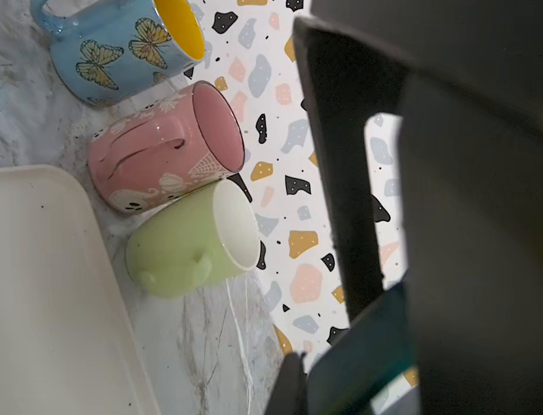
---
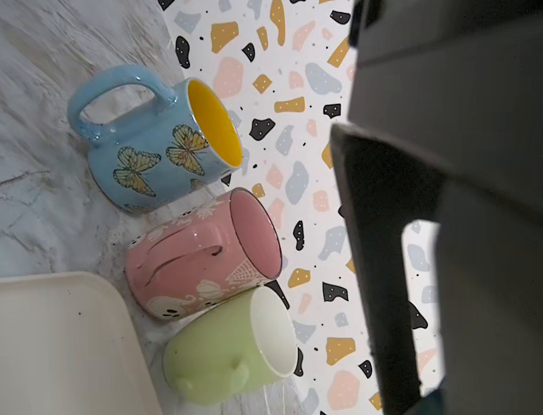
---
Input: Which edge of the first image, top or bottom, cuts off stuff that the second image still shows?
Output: top
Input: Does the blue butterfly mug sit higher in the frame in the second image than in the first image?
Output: no
